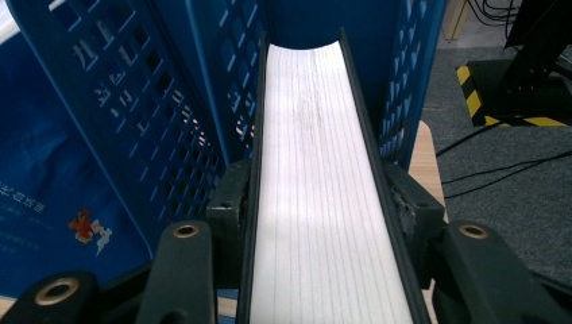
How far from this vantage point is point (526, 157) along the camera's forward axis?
99.4cm

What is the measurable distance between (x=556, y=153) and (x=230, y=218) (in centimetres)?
131.3

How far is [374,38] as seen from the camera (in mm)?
190

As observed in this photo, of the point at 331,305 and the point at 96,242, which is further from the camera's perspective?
the point at 96,242

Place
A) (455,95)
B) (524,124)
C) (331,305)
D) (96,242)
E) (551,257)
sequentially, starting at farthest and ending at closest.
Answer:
(455,95) > (524,124) > (551,257) > (96,242) > (331,305)

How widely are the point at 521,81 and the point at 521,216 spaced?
1.759 ft

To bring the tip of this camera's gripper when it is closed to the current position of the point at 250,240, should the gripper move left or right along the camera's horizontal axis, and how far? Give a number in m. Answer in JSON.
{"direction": "left", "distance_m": 0.018}

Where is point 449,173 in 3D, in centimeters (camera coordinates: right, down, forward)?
(56.9, 3.7, 100.1)

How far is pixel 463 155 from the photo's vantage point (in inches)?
40.49

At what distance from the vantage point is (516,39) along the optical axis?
3.295 feet

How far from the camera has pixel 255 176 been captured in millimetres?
88

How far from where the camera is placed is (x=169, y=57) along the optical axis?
0.221 m

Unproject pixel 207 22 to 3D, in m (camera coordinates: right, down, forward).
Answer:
(-0.030, -0.055, 0.113)

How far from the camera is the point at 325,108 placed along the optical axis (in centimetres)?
10.7

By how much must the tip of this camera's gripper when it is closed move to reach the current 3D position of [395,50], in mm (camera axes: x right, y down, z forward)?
(59, -77, 66)

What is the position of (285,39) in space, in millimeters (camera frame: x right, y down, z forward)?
(1, -84, 199)

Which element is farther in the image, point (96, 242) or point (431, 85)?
point (431, 85)

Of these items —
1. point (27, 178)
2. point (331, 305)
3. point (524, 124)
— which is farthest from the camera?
point (524, 124)

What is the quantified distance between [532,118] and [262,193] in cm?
133.2

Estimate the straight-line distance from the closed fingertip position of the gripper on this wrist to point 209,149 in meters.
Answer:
0.210

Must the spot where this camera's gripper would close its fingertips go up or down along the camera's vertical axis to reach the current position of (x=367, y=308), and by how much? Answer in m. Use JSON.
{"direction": "down", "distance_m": 0.025}

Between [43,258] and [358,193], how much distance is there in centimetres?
19.2

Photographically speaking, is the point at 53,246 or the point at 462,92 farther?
the point at 462,92

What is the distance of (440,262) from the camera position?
0.232 feet

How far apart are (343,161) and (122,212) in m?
0.199

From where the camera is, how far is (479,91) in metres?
1.148

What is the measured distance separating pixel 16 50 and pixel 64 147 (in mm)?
57
